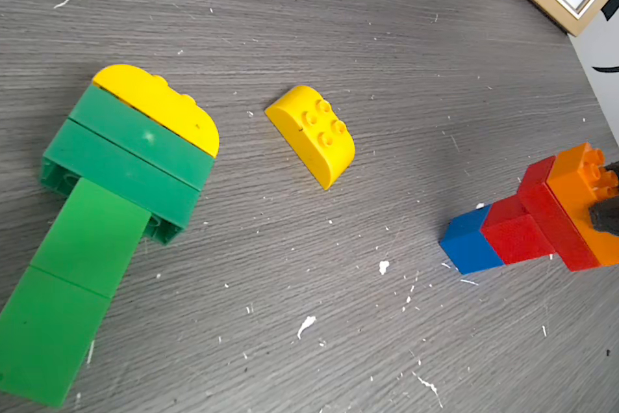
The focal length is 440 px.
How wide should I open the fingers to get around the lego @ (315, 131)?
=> The physical width of the lego @ (315, 131) comes out to 3.6 cm.
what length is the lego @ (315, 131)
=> Judging from the image, the lego @ (315, 131) is about 5.9 cm long.
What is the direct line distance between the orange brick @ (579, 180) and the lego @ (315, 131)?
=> Between the orange brick @ (579, 180) and the lego @ (315, 131), the distance is 15.5 cm.
